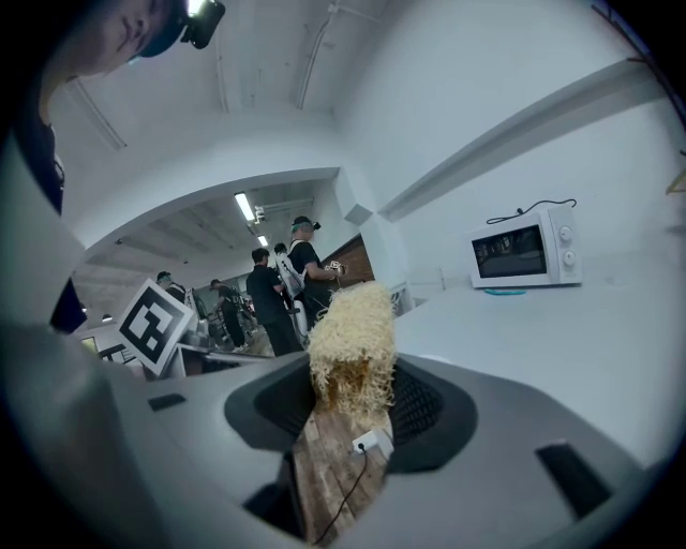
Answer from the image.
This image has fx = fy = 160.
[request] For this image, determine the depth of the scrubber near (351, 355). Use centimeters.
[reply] 8.3 cm
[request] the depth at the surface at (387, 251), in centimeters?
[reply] 158.9 cm
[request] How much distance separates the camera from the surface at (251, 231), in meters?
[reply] 3.890 m
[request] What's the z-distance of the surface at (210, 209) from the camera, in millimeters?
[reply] 2889 mm
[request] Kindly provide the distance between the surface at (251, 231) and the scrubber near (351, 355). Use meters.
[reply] 4.742 m
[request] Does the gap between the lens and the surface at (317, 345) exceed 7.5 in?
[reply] Nope
